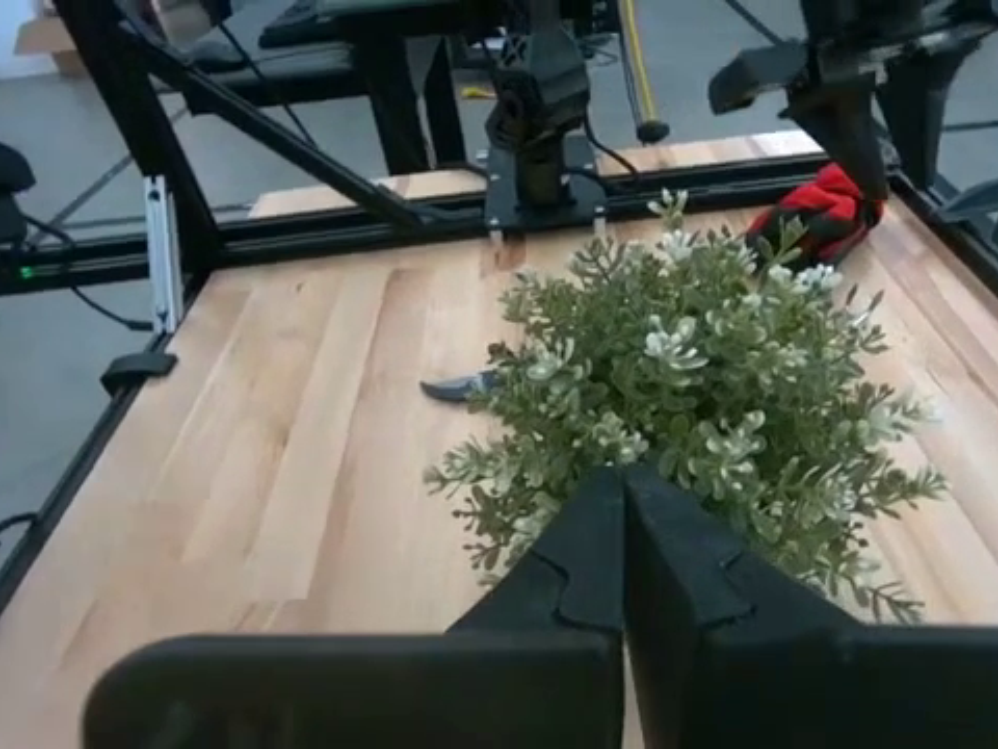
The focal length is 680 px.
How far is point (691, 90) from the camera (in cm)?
337.8
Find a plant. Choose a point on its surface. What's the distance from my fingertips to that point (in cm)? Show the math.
Where the fingertips would meet: at (618, 493), depth ~ 10.9 cm
Plant: at (680, 367), depth ~ 20.1 cm
Forward = object depth - fingertip depth = 20.1 - 10.9 = 9.2 cm
Right of the fingertips ~ 2.7 cm
Down from the fingertips ~ -2.2 cm
Straight-line distance = sqrt(forward**2 + right**2 + down**2) = sqrt(9.2**2 + 2.7**2 + (-2.2)**2) = 9.8 cm
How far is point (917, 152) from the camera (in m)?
0.402
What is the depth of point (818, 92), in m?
0.371
